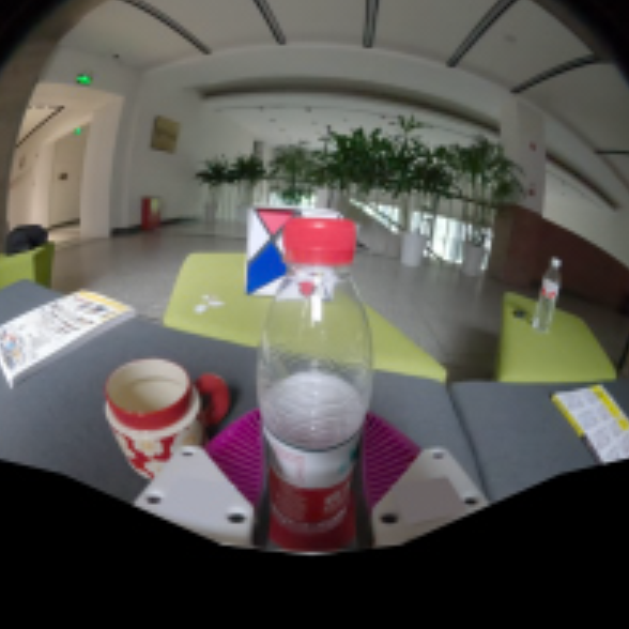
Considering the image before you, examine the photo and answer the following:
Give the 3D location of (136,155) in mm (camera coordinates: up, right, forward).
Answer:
(2669, -3051, 3466)

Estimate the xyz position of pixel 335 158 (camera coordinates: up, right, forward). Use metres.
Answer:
(1.853, 0.255, 2.985)

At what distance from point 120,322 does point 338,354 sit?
0.523 meters

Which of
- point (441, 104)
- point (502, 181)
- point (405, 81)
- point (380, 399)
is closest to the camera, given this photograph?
point (380, 399)

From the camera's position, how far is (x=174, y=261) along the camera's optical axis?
2.464 meters

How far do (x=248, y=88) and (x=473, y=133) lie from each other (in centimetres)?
478.5

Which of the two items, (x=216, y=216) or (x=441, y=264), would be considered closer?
(x=441, y=264)

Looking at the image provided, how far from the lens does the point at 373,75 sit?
3.193 metres

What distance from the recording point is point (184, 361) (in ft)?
1.271

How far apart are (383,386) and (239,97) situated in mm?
6339

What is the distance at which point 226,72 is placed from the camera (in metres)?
3.281

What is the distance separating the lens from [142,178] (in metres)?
3.801

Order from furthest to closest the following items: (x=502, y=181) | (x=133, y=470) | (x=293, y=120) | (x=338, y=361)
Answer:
(x=293, y=120) > (x=502, y=181) > (x=133, y=470) > (x=338, y=361)

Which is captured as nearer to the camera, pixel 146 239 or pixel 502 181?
pixel 502 181

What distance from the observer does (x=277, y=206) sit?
593 millimetres

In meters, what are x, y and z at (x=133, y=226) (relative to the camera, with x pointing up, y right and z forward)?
(1.495, -3.153, 3.951)

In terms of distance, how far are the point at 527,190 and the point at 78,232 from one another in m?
7.781

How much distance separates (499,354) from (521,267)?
4.041m

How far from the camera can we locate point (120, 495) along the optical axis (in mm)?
160

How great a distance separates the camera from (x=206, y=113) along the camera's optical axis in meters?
4.637

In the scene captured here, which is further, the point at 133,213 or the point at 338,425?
the point at 133,213

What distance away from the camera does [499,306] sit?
231.5 cm

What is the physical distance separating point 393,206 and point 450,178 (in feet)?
5.852
